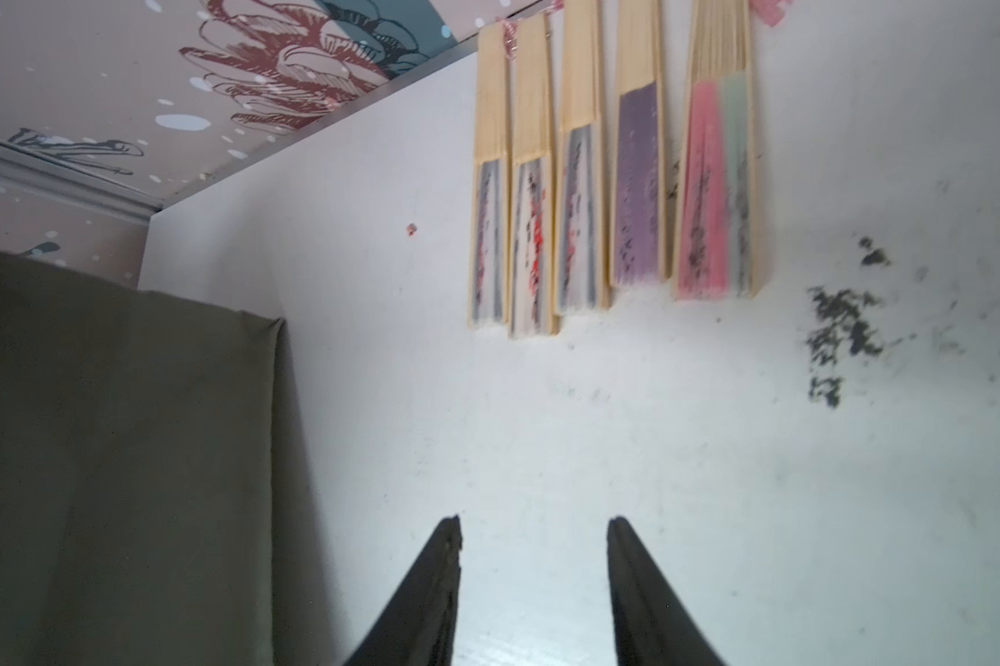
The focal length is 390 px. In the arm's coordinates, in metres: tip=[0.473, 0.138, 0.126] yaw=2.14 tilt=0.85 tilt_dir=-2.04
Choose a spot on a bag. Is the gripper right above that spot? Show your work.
Bag: at (121, 454)
Spot straight below the gripper: (649, 481)
Gap right in the image ≈ -0.289 m
Gap up in the image ≈ 0.005 m
Image right, in the arm's axes = (cos(yaw), sin(yaw)) = (cos(2.14), sin(2.14)) = (-0.539, 0.842)
Image up, in the arm's axes = (-sin(yaw), cos(yaw)) = (-0.842, -0.539)
Move = gap right × image right + gap up × image up = -0.289 × (-0.539, 0.842) + 0.005 × (-0.842, -0.539) = (0.152, -0.246) m
New position = tip + move = (0.473, 0.138) + (0.152, -0.246) = (0.625, -0.108) m
Length of the move = √(0.152² + (-0.246)²) = 0.289 m
Lined up (within 0.02 m)? 0.289 ≥ 0.02, so no
